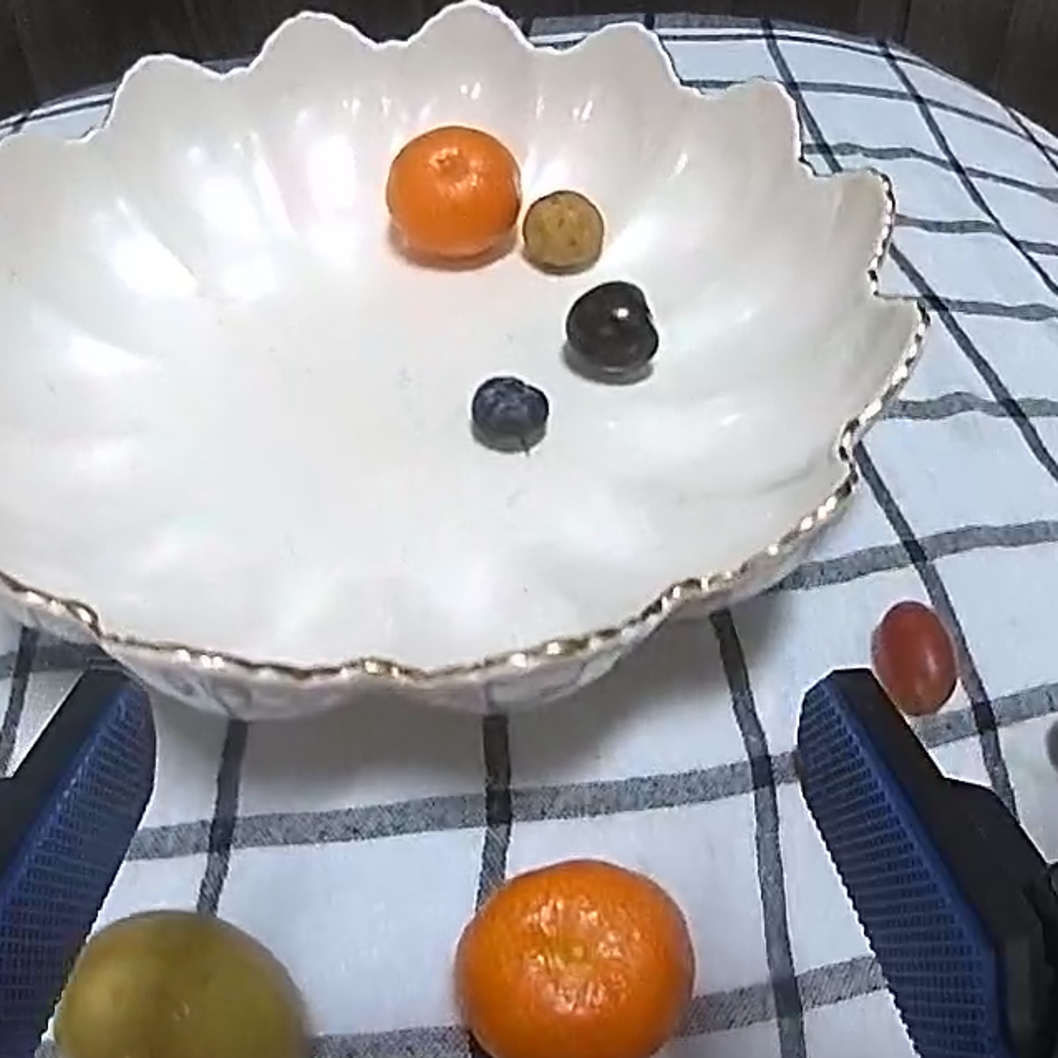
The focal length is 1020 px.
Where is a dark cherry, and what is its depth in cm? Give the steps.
Location: (612, 329)
Endpoints: (612, 282), (612, 383)
Span in the image = 383 - 282 = 101 px
Real span ≈ 3.0 cm
Depth = focal length * real span / span in the image = 1020 * 3.0 / 101 = 30.3 cm
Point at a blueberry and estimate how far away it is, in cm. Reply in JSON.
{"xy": [509, 410], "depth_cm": 28.0}
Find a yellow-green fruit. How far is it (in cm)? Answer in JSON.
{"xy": [178, 1025], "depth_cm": 14.6}
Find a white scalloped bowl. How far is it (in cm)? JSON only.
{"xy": [155, 446], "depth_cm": 29.3}
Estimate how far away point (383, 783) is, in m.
0.223
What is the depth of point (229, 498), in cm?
27.8
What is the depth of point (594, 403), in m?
0.300
